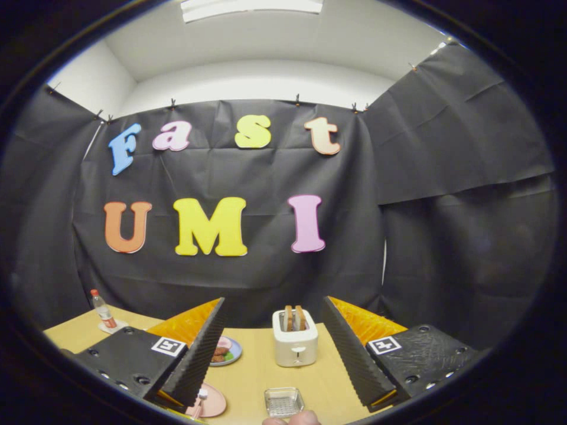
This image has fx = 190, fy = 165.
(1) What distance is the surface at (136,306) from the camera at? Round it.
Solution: 64 cm
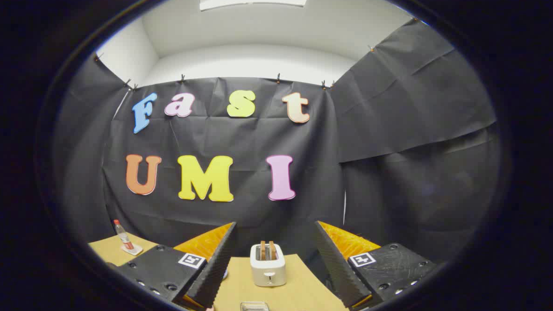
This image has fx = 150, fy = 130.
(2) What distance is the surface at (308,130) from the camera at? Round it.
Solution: 96 cm
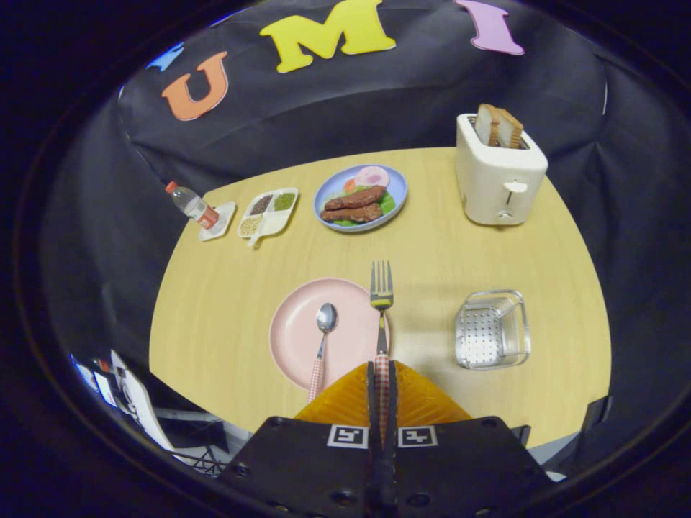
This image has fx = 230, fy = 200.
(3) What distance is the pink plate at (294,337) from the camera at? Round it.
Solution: 37 cm
